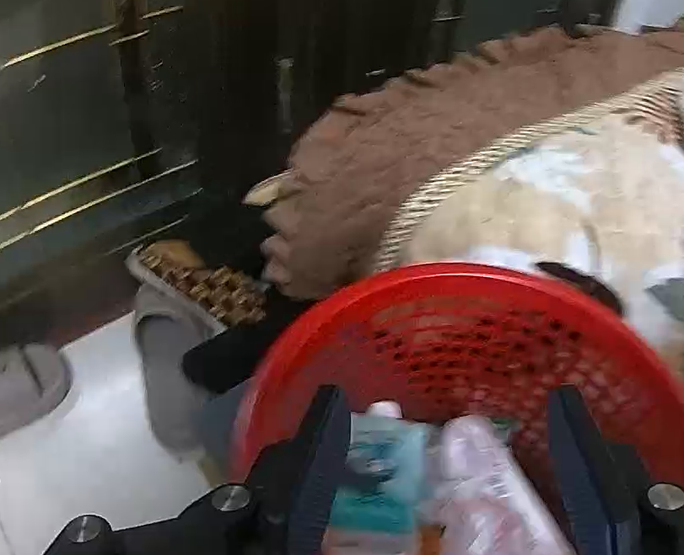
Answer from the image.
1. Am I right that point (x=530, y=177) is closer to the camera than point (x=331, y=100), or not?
Yes.
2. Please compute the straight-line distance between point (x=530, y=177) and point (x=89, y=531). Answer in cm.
~32 centimetres.
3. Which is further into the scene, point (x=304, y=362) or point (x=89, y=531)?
Point (x=304, y=362).
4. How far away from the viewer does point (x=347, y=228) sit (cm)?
~38 centimetres.
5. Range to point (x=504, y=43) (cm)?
~45 centimetres.
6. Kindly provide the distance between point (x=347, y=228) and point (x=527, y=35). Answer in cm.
~28 centimetres.
